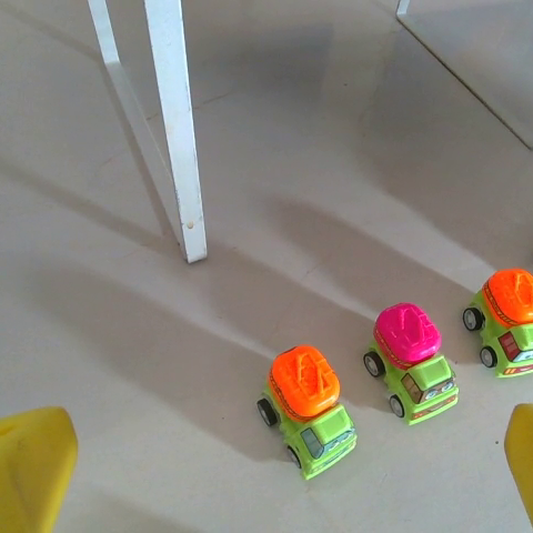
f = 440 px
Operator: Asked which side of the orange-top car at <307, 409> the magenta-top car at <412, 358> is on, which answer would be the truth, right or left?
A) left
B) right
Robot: B) right
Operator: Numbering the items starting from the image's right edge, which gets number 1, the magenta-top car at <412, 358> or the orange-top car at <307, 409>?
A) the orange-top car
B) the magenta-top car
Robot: B) the magenta-top car
